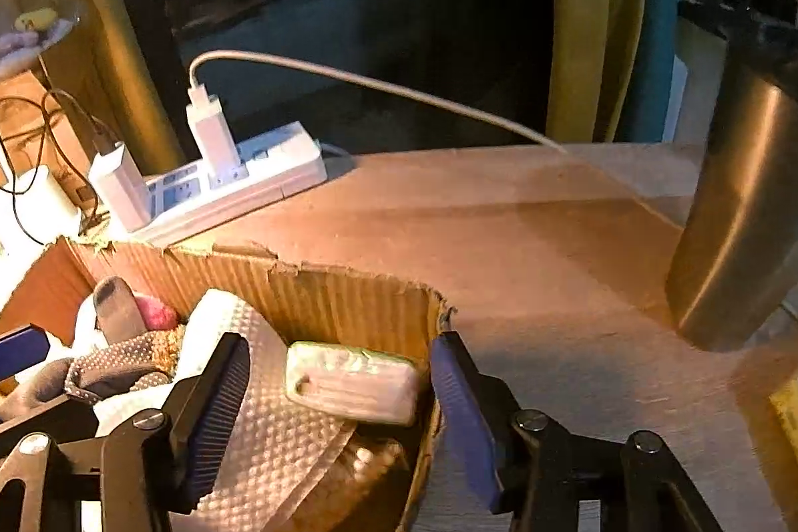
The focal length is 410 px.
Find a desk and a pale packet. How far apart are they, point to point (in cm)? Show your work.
Desk: pixel (579, 263), depth ≈ 22.5 cm
Pale packet: pixel (352, 383), depth ≈ 13.7 cm
Difference across the image ≈ 15.0 cm
Depth difference = 22.5 - 13.7 = 8.8 cm
Straight-line distance = √(difference across the image² + depth difference²) = √(15.0² + 8.8²) = 17.4 cm
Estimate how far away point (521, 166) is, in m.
0.303
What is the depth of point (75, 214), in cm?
35.4
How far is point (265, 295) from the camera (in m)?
0.195
